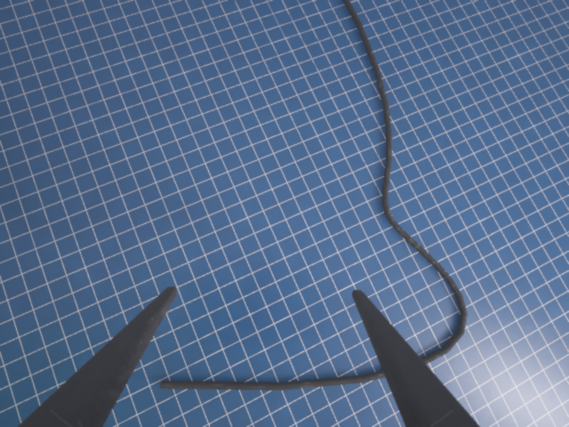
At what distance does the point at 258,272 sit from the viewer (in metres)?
0.227

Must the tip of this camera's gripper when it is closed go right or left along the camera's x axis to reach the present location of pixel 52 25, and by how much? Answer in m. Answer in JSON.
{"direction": "left", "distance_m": 0.200}

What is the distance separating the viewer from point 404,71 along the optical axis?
0.270 metres

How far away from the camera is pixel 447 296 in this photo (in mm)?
236

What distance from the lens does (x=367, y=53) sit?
26.8cm

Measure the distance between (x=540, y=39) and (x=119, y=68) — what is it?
1.403 feet

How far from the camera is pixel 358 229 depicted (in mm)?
240

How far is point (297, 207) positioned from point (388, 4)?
0.777 ft

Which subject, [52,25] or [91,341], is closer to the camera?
[91,341]

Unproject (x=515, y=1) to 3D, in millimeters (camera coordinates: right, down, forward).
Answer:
(250, -230, 296)

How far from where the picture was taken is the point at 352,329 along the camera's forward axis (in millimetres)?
225

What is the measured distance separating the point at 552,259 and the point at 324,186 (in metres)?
0.220

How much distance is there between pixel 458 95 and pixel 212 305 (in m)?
0.304

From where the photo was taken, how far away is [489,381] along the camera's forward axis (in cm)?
22.7

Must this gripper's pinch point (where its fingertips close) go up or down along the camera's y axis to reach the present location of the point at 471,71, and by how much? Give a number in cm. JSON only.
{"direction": "up", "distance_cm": 19.2}

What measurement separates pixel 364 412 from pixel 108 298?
0.220 meters

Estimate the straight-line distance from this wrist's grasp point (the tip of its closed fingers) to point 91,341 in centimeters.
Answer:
15.0

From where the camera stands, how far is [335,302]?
22.8 cm

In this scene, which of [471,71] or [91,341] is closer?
[91,341]

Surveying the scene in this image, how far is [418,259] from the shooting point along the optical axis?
0.240 metres

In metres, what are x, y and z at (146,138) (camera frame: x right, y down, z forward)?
(-0.121, -0.066, 0.238)

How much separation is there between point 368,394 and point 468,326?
0.339ft

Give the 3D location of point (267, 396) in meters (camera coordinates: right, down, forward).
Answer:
(-0.013, 0.142, 0.212)

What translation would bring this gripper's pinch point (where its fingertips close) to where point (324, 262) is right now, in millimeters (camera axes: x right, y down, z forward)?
(46, -7, 63)
